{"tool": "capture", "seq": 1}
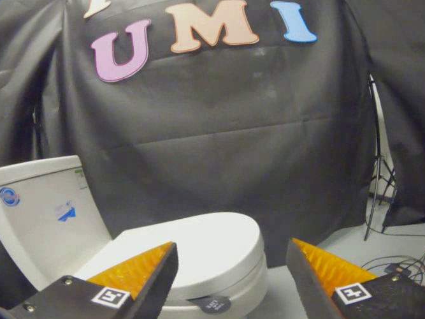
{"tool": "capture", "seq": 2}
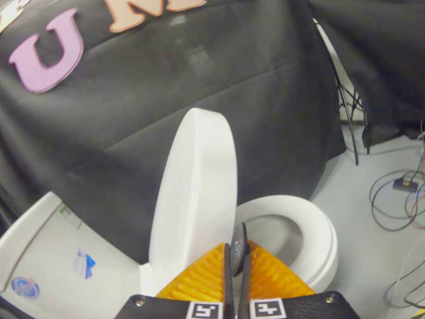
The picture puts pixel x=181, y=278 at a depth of 9.5 cm.
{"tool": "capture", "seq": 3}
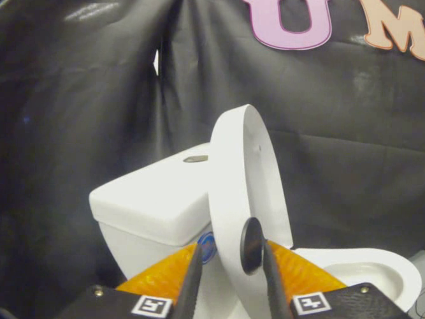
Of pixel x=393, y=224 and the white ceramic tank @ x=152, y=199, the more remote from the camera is pixel x=393, y=224.
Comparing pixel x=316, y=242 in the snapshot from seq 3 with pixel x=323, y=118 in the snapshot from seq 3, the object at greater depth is pixel x=316, y=242 in the snapshot from seq 3.
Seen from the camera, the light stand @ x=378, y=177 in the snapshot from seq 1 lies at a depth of 81.1 cm.
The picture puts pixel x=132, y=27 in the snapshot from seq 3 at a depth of 47.8 cm.
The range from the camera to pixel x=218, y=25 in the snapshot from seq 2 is 61.6 cm.
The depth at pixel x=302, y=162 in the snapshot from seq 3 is 66.9 cm.
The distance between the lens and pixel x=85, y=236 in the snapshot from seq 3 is 46.4 cm.
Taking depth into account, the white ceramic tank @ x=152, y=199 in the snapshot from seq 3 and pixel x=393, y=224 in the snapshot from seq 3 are 87.9 cm apart.
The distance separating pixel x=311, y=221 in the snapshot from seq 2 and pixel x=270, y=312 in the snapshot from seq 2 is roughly 33.1 cm.
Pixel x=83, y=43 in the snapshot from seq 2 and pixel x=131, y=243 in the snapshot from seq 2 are 90.4 cm apart.
